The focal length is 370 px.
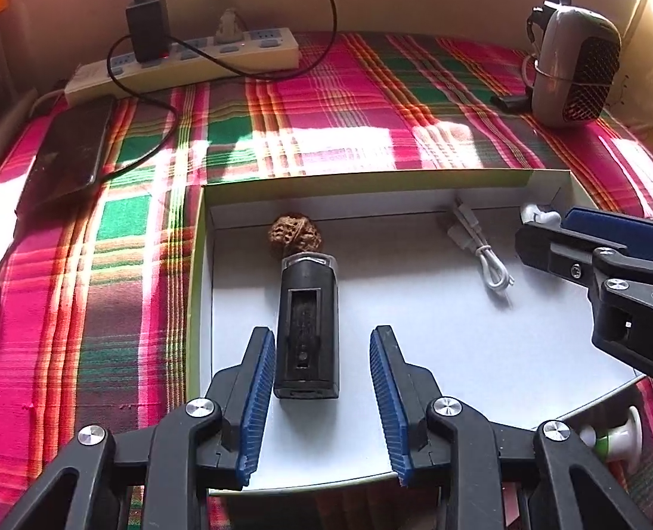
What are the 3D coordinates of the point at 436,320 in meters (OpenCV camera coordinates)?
(0.056, 0.029, 0.182)

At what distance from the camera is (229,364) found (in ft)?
0.53

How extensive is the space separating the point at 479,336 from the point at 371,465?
0.279ft

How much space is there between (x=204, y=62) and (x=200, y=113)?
7.3cm

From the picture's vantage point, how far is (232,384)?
9.0 centimetres

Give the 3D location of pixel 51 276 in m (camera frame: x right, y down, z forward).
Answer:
(-0.171, 0.010, 0.183)

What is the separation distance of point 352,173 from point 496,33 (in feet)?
1.58

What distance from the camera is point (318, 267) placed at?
0.17m

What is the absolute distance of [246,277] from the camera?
0.19 meters

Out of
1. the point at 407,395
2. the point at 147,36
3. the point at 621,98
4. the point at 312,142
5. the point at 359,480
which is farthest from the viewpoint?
the point at 621,98

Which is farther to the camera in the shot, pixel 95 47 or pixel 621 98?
pixel 621 98

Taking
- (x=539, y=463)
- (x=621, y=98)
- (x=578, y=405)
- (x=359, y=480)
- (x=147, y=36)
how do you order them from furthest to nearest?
(x=621, y=98) > (x=147, y=36) > (x=578, y=405) > (x=359, y=480) > (x=539, y=463)

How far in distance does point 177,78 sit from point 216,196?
0.22 metres

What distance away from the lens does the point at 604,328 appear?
7.6 centimetres

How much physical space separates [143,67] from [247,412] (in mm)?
363

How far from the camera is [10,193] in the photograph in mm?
222

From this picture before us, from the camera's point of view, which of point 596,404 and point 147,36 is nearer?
point 596,404

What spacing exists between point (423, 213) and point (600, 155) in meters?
0.26

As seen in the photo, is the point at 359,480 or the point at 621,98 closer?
the point at 359,480

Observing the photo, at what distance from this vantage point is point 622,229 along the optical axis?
12.5 cm

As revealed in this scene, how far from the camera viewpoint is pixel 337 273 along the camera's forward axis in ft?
0.59

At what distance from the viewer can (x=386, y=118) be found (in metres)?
0.29

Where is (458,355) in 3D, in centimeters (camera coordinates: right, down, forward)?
(6.5, 4.6, 17.1)
